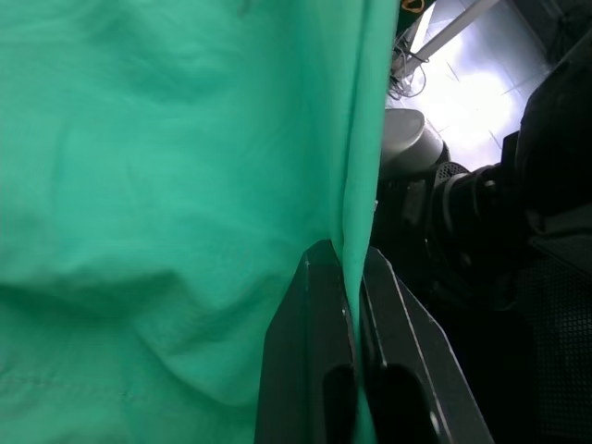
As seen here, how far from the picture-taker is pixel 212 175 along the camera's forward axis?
0.364 ft

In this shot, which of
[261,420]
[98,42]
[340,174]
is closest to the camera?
[261,420]

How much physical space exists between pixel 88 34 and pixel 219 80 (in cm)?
4.5

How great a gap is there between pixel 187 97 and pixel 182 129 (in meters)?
0.013

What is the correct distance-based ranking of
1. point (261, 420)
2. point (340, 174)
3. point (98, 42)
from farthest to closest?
point (98, 42) → point (340, 174) → point (261, 420)

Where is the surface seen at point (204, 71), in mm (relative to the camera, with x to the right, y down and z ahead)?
(-31, -51, 124)

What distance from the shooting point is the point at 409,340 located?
6.3 centimetres

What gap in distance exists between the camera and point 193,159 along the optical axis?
4.43 inches

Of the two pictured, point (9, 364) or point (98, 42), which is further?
point (98, 42)

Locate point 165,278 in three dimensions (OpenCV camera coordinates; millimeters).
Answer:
(-33, 14, 91)

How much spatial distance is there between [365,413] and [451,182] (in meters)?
0.170

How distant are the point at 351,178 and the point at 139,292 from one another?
59mm

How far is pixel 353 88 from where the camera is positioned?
79 millimetres

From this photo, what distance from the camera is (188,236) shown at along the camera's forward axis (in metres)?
0.097

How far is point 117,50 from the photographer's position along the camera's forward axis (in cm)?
12.0

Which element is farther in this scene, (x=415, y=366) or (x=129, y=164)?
(x=129, y=164)

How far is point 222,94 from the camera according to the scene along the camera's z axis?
4.86 inches

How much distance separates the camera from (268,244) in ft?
0.344

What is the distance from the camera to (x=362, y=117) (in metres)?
0.074

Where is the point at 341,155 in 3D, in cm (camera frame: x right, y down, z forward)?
(1.0, -1.4, 8.0)

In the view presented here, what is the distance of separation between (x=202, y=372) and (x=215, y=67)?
3.82 inches

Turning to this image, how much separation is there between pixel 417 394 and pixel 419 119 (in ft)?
1.065
